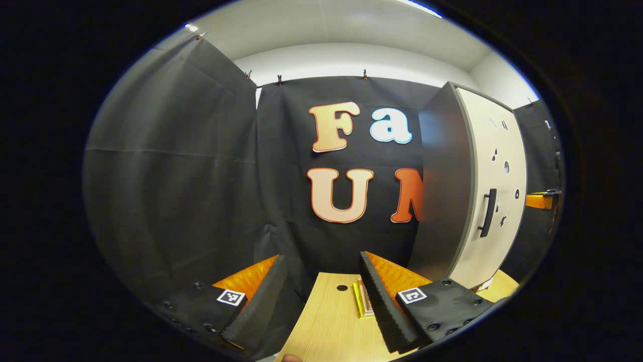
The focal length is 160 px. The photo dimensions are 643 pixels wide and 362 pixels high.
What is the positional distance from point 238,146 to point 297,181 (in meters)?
0.382

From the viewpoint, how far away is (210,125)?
50.2cm

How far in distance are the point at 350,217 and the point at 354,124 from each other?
0.564 metres

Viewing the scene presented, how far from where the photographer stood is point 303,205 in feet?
2.890

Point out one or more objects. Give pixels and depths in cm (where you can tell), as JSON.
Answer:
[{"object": "dark vertical handle", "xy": [489, 213]}, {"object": "flat square coaster", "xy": [362, 301], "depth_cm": 48.6}, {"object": "wooden table", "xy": [326, 322]}, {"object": "cabinet", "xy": [442, 201], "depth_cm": 44.1}]

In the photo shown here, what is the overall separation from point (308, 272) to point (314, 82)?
56.45 inches

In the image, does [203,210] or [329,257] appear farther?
[329,257]

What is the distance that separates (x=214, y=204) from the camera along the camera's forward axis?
1.718ft

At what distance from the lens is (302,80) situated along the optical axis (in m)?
0.865

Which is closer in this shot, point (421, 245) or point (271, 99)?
point (421, 245)

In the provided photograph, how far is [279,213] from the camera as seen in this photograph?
86.7cm

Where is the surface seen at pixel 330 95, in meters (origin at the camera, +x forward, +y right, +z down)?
(0.834, 0.062, -0.594)

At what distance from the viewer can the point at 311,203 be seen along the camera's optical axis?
860mm

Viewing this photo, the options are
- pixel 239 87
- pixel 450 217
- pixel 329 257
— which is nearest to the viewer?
pixel 450 217

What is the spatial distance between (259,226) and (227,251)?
0.895 ft

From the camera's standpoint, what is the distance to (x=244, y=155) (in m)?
0.743

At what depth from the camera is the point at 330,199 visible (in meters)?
0.826

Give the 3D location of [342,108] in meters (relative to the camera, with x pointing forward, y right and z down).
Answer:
(0.813, 0.129, -0.478)
